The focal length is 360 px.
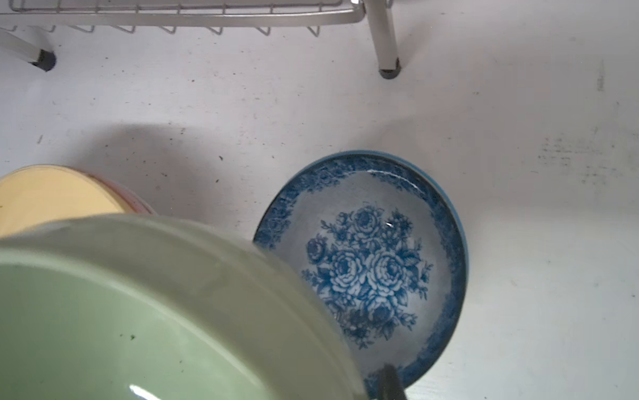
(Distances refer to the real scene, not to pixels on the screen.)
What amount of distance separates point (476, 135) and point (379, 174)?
0.089 metres

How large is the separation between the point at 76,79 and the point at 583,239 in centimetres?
42.2

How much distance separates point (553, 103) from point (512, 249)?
99mm

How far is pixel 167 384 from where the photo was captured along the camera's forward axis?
0.124m

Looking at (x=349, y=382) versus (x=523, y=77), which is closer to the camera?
(x=349, y=382)

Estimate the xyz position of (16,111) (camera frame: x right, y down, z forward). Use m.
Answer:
(-0.267, -0.075, 0.352)

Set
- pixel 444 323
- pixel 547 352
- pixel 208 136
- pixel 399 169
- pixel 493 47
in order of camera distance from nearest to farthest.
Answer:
1. pixel 444 323
2. pixel 399 169
3. pixel 547 352
4. pixel 493 47
5. pixel 208 136

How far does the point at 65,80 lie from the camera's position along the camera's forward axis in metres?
0.340

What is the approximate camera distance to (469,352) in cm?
23.1

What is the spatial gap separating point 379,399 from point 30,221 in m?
0.296

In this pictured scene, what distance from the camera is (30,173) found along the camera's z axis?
0.851 ft

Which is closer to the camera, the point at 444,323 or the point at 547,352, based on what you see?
the point at 444,323

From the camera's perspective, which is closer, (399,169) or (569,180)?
(399,169)

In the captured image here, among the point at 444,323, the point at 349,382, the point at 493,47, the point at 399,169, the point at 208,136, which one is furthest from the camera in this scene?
the point at 208,136

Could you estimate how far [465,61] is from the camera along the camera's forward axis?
0.799ft

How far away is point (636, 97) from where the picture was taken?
0.692 ft

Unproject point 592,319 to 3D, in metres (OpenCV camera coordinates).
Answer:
(0.176, 0.072, 0.212)

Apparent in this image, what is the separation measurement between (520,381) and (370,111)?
199mm

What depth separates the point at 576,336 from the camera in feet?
0.700

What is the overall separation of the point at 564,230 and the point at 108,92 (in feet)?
1.226

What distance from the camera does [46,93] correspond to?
34.4 cm

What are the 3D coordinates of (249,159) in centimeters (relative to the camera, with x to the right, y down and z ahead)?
(-5.2, -3.0, 28.5)

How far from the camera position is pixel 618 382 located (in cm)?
20.6
